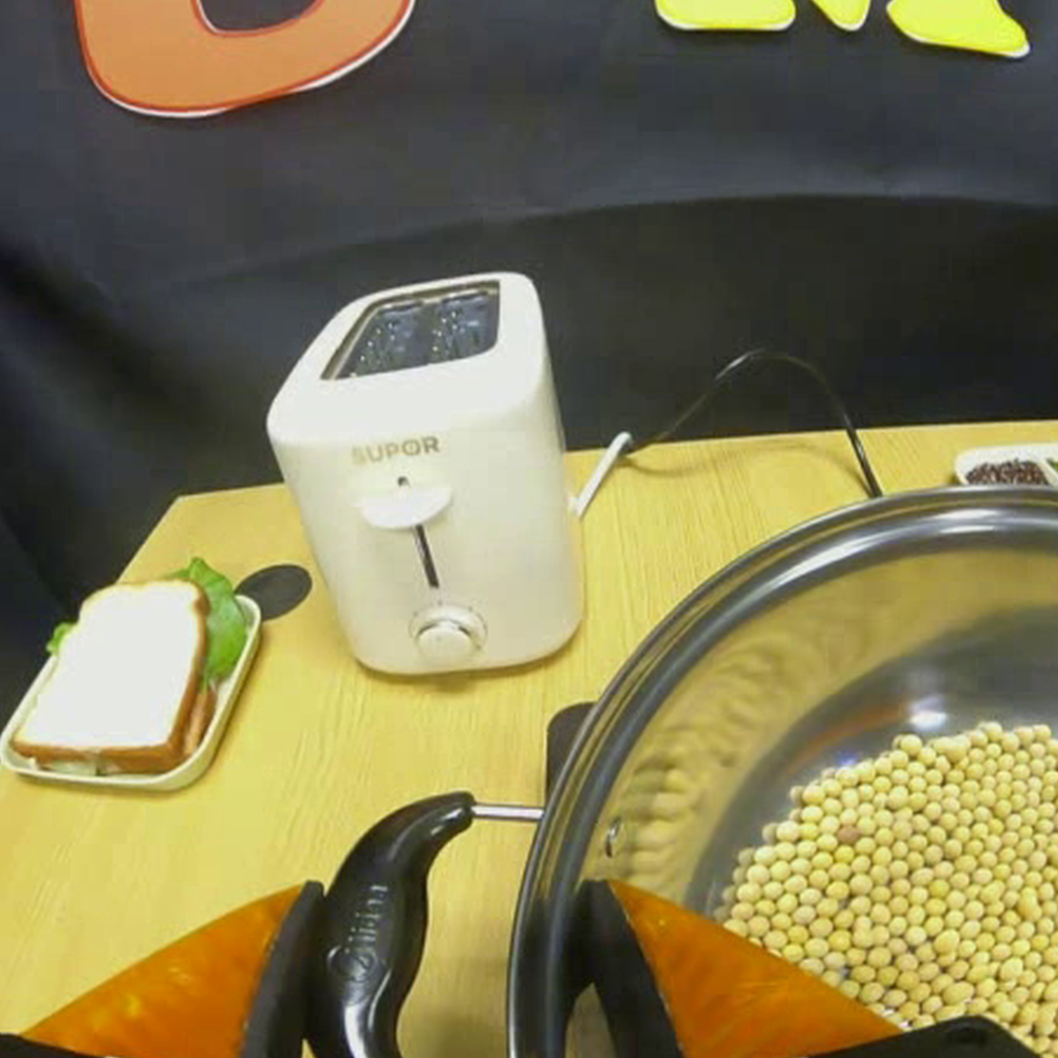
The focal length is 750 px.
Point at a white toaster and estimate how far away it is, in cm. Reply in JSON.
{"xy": [409, 414], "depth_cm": 26.5}
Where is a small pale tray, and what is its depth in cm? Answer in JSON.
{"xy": [66, 777], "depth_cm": 29.9}
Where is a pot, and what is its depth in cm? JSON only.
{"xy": [951, 606], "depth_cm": 19.8}
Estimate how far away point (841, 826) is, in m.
0.190
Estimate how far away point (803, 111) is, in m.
0.409
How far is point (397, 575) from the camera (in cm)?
31.1
